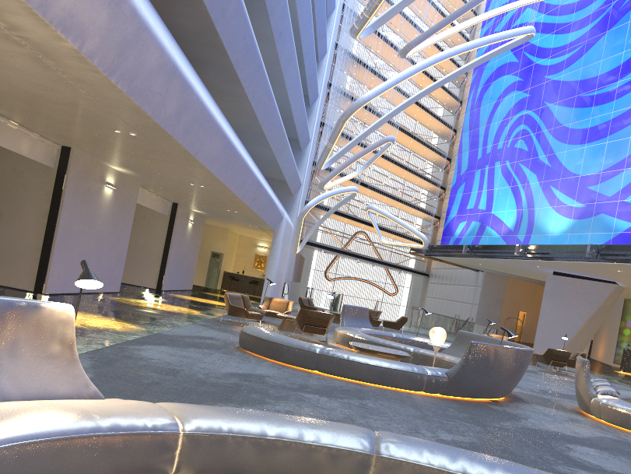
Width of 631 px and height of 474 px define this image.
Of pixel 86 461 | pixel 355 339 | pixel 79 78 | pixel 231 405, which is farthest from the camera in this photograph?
pixel 355 339

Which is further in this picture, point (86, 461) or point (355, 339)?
point (355, 339)

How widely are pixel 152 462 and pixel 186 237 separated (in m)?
25.3

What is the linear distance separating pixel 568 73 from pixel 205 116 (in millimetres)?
24230

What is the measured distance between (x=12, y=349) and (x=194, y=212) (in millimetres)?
25675

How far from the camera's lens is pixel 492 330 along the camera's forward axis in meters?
40.4

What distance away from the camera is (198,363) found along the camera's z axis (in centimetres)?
974

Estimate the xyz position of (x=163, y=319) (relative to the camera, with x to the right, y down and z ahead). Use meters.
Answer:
(-3.37, 1.84, 15.37)

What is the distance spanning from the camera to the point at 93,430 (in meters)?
3.98

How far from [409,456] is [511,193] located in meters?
31.7

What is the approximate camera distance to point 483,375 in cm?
1101

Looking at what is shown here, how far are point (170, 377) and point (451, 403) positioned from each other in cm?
449

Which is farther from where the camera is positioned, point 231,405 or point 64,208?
point 64,208

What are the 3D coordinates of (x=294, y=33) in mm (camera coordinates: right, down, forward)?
(-888, -8725, 30254)

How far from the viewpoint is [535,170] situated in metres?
33.1

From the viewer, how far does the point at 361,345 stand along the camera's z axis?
1341cm

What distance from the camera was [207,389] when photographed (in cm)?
784

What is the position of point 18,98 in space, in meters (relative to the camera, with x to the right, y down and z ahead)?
(-4.77, -2.21, 11.42)

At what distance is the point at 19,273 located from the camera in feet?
52.6

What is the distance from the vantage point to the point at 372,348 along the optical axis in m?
13.1

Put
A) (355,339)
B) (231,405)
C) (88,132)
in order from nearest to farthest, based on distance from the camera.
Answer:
(231,405)
(88,132)
(355,339)

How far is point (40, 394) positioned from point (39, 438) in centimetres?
72

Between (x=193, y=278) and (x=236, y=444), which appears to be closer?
(x=236, y=444)
